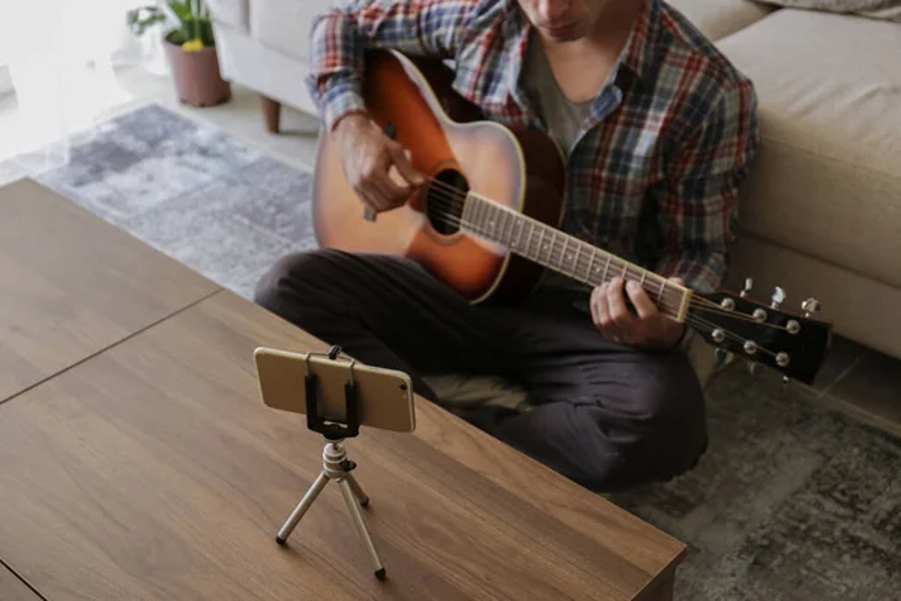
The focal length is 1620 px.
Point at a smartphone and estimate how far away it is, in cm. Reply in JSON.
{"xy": [332, 379], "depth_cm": 142.4}
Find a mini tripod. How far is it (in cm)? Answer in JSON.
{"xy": [335, 463], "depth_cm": 147.7}
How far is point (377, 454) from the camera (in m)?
1.590
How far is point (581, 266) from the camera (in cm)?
183.6
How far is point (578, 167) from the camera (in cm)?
193.2
